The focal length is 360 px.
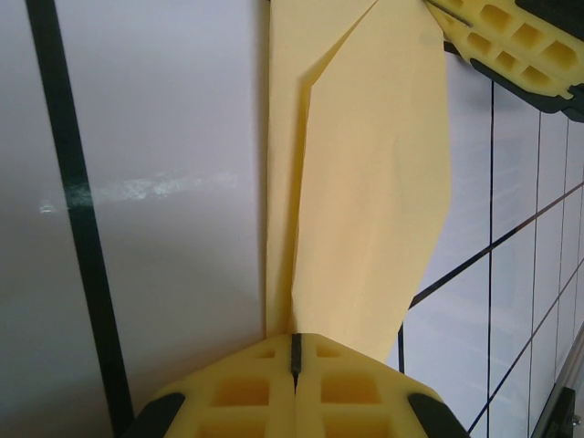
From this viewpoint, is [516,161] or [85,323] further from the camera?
[516,161]

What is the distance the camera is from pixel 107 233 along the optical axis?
0.064 meters

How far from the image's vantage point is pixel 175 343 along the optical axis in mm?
74

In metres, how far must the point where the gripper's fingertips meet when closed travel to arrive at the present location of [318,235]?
0.032

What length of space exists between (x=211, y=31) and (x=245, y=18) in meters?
0.010

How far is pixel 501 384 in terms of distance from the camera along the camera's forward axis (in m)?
0.240

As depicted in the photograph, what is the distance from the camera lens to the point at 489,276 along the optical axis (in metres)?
0.206

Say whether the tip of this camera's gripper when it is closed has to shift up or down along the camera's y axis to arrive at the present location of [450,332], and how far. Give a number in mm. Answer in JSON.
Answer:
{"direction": "down", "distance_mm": 20}

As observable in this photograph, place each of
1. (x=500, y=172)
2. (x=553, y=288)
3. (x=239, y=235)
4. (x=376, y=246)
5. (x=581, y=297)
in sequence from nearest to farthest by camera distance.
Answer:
(x=239, y=235)
(x=376, y=246)
(x=500, y=172)
(x=553, y=288)
(x=581, y=297)

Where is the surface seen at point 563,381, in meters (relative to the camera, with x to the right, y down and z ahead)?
(0.308, 0.181, 0.404)

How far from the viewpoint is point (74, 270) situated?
0.198ft

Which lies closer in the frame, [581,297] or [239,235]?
[239,235]

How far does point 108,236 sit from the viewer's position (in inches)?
2.51

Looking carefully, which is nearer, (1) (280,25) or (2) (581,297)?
(1) (280,25)

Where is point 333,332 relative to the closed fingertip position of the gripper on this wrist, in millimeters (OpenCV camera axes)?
(12, -1, 15)

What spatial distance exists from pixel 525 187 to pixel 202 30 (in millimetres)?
246

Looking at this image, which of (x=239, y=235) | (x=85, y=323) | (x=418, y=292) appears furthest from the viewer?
(x=418, y=292)

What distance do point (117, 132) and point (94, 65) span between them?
11 mm

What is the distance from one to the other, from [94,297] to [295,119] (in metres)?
0.060

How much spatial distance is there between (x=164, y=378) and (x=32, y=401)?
0.023m

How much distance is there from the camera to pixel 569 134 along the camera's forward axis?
33.1cm

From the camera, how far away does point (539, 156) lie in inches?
10.43

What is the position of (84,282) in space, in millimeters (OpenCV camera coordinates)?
(-35, 11, 62)

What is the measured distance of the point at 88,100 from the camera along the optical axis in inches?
2.36

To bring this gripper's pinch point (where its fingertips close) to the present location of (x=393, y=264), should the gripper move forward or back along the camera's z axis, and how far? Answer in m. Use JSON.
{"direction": "forward", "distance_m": 0.037}

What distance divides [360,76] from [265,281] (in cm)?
6.8

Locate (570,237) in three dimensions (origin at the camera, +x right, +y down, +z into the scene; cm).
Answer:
(29.5, 1.7, 37.5)
